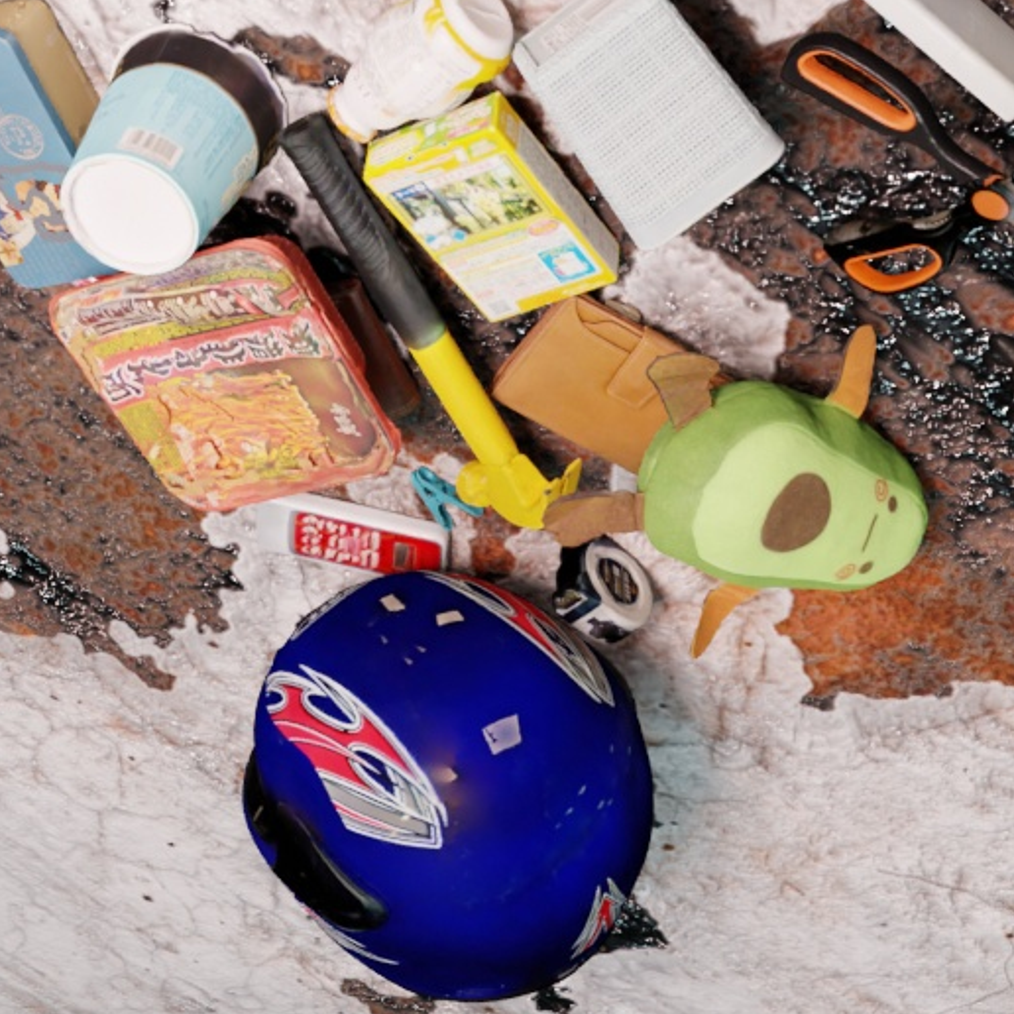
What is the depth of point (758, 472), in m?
1.008
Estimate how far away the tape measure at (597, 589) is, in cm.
118.8
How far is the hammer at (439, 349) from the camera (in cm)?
107.8
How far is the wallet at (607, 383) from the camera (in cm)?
110.0
